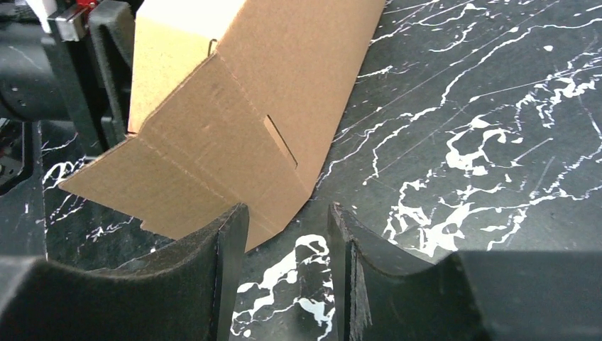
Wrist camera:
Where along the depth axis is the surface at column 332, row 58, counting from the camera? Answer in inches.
7.7 inches

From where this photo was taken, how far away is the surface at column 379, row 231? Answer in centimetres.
19.0 centimetres

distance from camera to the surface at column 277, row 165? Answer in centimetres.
16.5 centimetres

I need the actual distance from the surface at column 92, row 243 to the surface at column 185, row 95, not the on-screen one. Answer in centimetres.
21.5 centimetres

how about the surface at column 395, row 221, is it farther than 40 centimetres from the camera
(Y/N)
N

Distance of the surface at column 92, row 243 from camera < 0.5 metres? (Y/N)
Y

